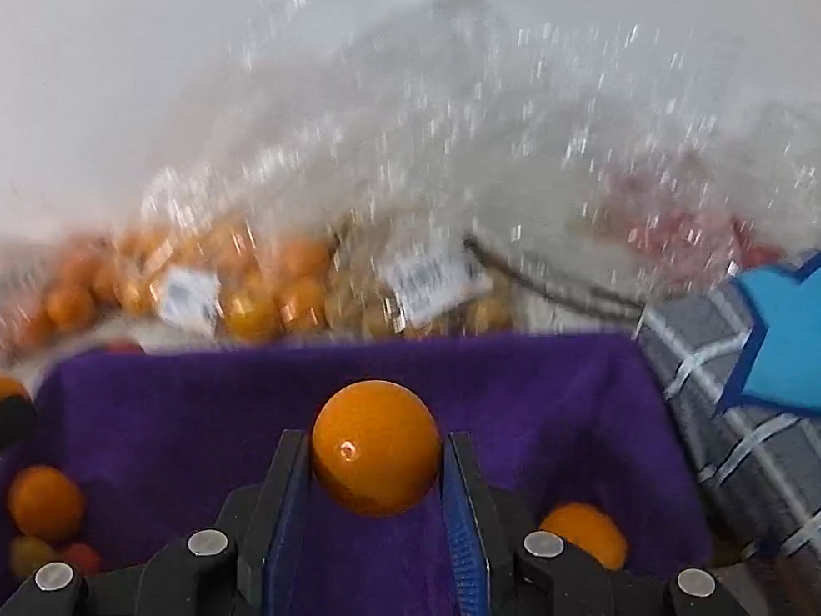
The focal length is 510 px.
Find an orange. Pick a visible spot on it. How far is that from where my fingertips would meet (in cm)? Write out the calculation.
Where the fingertips would meet: pixel (380, 457), depth ~ 12.9 cm
Orange: pixel (372, 439), depth ~ 10.8 cm
Forward = object depth - fingertip depth = 10.8 - 12.9 = -2.1 cm
Right of the fingertips ~ -0.2 cm
Down from the fingertips ~ -1.0 cm
Distance = sqrt(forward**2 + right**2 + down**2) = sqrt((-2.1)**2 + (-0.2)**2 + (-1.0)**2) = 2.3 cm
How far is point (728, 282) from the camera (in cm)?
21.0
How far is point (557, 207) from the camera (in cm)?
29.0
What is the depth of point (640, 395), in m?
0.198
